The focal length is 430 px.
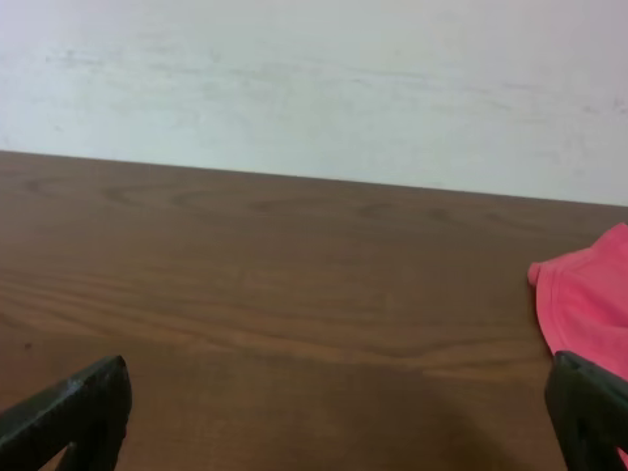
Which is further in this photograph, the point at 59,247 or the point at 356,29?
the point at 356,29

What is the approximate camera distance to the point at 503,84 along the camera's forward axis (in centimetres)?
50.4

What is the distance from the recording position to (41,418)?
7.1 cm

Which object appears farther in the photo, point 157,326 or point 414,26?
point 414,26

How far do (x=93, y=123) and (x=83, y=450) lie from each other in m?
0.637

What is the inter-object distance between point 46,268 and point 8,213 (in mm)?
144

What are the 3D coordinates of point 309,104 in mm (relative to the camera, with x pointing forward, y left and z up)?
(557, 5, 172)

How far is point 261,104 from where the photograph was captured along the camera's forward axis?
568 mm

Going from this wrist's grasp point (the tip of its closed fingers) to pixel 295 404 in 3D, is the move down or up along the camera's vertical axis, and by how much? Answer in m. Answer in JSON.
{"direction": "down", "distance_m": 0.080}

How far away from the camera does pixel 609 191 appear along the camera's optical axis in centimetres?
54.6

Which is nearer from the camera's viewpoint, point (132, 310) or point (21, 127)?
point (132, 310)

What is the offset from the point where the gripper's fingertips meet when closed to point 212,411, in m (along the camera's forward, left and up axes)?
(0.187, 0.071, -0.081)

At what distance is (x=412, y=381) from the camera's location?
30.6 centimetres

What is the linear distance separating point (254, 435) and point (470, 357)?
17.3 cm

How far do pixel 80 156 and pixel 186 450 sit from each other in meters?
0.542

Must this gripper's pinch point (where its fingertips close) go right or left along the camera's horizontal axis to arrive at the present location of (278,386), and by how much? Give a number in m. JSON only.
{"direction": "left", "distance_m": 0.029}

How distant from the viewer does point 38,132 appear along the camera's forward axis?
64.5 cm

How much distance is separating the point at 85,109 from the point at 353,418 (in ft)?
1.867

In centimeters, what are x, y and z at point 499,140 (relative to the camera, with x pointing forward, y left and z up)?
(53.7, -24.1, 12.3)

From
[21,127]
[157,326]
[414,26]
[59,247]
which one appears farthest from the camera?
[21,127]

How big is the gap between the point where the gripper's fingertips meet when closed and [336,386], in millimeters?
220

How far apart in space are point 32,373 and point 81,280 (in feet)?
0.355

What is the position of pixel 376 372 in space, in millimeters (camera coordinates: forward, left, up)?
(313, -46, -101)

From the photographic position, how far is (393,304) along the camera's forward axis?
1.248ft

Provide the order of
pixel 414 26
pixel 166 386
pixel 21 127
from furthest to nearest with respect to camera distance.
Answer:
pixel 21 127
pixel 414 26
pixel 166 386

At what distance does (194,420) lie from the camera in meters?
0.276

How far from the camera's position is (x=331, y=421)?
277 mm
